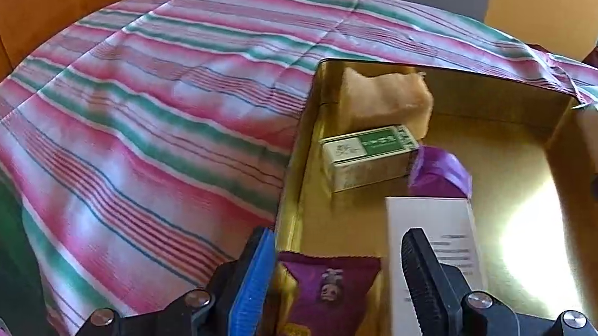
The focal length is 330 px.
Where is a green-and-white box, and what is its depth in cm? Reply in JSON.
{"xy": [365, 157], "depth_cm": 23.7}
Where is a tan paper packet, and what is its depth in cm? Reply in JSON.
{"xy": [382, 98], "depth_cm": 26.2}
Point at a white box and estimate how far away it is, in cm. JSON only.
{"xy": [454, 233], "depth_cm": 16.5}
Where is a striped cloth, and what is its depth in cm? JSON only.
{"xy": [149, 120], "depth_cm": 29.2}
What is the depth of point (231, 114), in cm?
30.6
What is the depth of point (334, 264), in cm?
17.3
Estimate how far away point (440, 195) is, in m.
0.215
